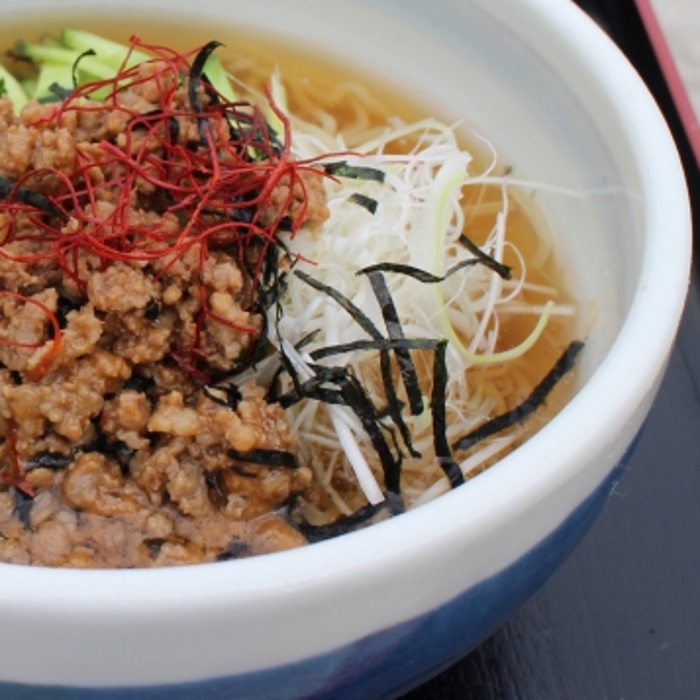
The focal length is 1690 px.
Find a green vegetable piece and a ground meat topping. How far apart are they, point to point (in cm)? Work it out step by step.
Green vegetable piece: at (67, 63), depth ≈ 35.9 cm
Ground meat topping: at (110, 344), depth ≈ 28.9 cm
Offset across the image ≈ 5.7 cm
Depth offset = 35.9 - 28.9 = 7.0 cm
Straight-line distance = sqrt(offset across the image^2 + depth offset^2) = sqrt(5.7^2 + 7.0^2) = 9.0 cm
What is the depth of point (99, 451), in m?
0.29
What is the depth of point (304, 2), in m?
0.35
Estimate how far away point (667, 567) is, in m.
0.29
